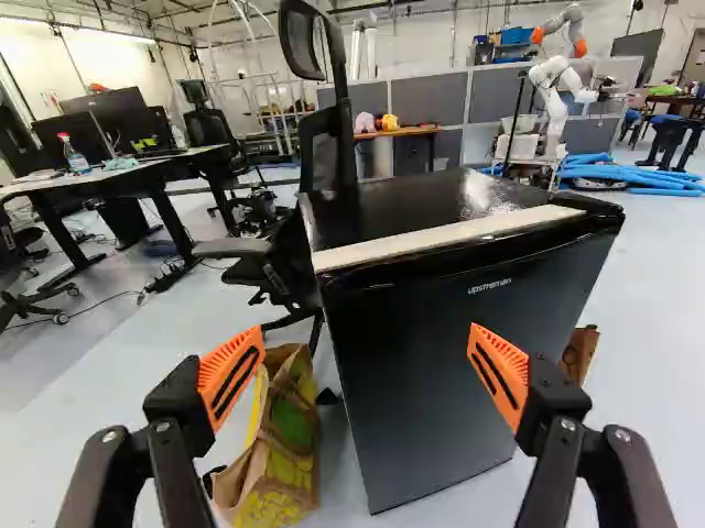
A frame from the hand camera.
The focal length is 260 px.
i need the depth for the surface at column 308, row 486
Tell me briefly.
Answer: 2.5 ft or so.
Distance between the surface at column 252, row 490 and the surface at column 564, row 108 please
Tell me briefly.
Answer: The distance is about 10.1 ft.
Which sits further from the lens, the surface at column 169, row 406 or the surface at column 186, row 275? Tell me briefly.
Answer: The surface at column 186, row 275 sits farther back.
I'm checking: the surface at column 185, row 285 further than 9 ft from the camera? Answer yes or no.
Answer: No.
